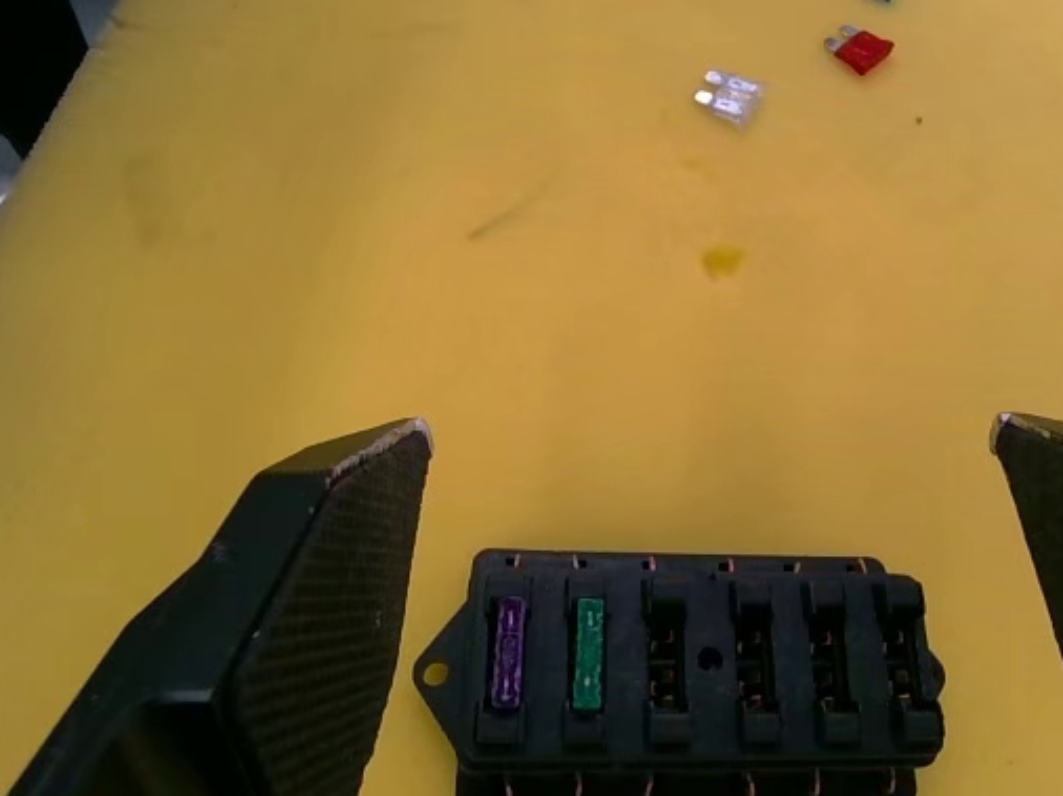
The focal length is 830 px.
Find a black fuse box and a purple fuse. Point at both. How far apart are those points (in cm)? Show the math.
Black fuse box: pixel (595, 681), depth ≈ 15.1 cm
Purple fuse: pixel (507, 656), depth ≈ 15.2 cm
Difference across the image ≈ 1.7 cm
Depth difference = 15.2 - 15.1 = 0.1 cm
Total distance = √(difference across the image² + depth difference²) = √(1.7² + 0.1²) = 1.7 cm
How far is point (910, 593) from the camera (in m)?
0.17
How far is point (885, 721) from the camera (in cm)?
15.7
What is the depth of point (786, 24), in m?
0.29
